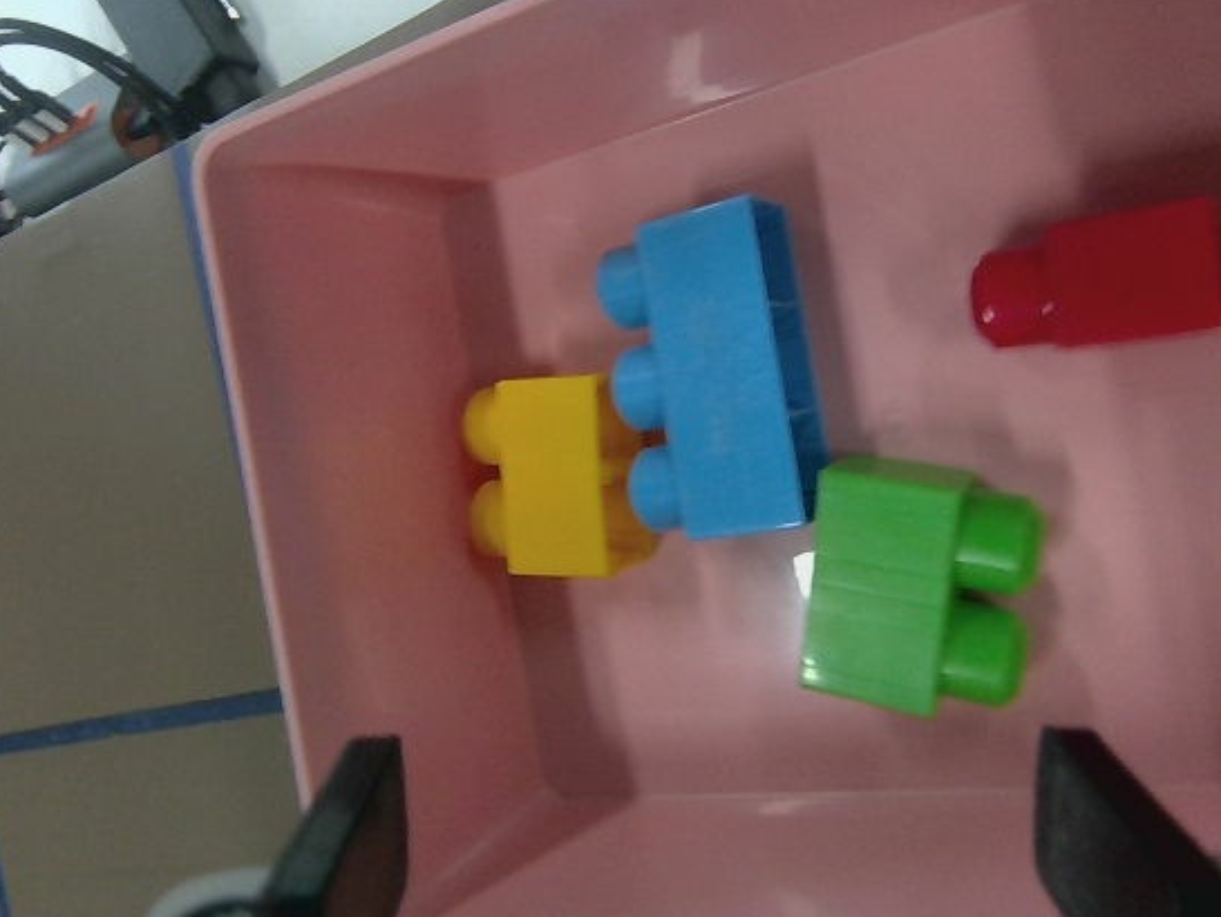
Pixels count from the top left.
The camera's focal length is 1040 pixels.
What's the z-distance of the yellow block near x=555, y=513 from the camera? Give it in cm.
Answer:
It's roughly 32.7 cm from the lens.
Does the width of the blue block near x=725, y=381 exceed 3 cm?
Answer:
Yes.
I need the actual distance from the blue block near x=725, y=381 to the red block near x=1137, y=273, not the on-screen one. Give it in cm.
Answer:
It's about 11.0 cm.
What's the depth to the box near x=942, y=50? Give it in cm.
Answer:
It's about 29.8 cm away.
